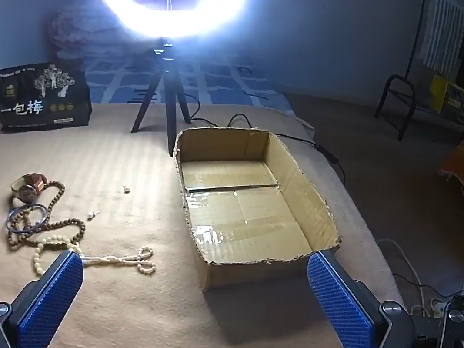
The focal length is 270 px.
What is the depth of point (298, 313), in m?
0.26
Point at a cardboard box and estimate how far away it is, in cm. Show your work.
Location: (257, 218)
Endpoints: (186, 212), (314, 187)
Size in the image = √((314 − 186)² + (212 − 187)²) = 130 px
Real size ≈ 18.2 cm
Depth = focal length × real size ÷ size in the image = 270 × 18.2 ÷ 130 = 37.8 cm
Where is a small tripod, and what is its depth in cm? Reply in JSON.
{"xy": [168, 72], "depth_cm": 45.8}
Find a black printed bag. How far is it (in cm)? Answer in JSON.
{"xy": [49, 94], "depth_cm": 51.0}
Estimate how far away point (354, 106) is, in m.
1.72
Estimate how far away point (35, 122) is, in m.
0.52
